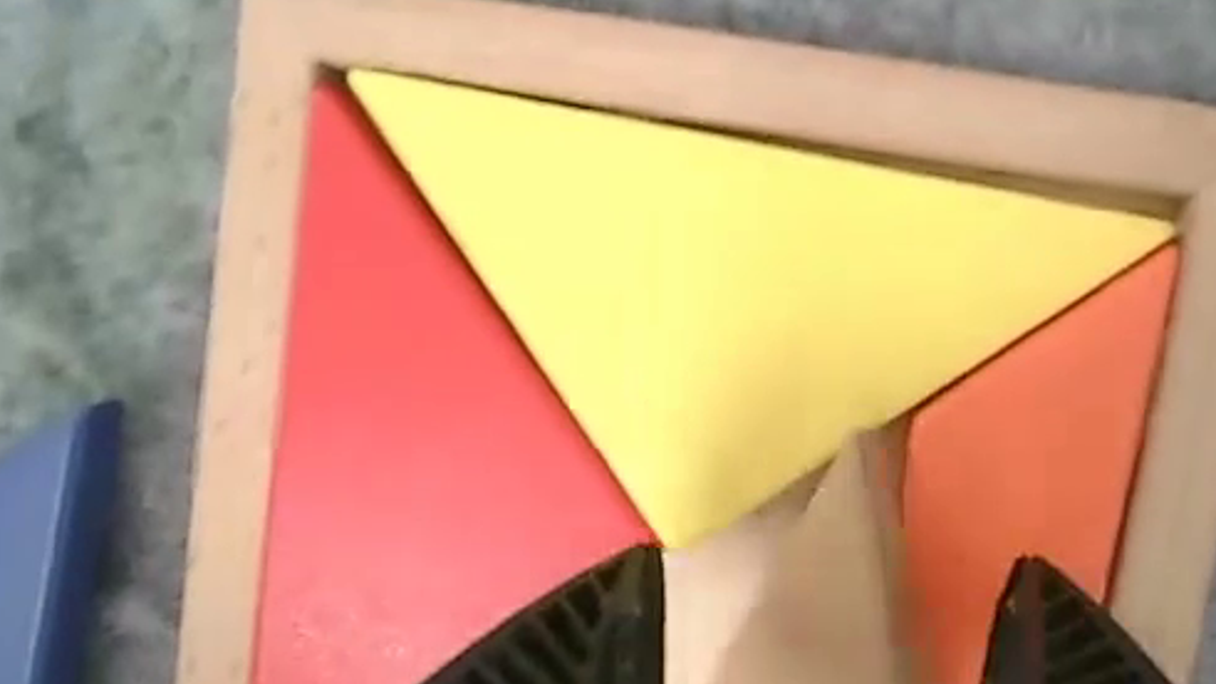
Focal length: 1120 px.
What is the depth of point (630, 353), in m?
0.133
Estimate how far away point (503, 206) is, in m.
0.133
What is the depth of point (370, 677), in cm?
14.2
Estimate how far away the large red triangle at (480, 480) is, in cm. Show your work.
True size ≈ 4.4 cm
Edges: (274, 459), (622, 496)
Size in pixels = √((622 − 274)² + (496 − 459)²) = 350 px
Distance = focal length × true size / size in pixels = 1120 × 4.4 / 350 = 14.1 cm
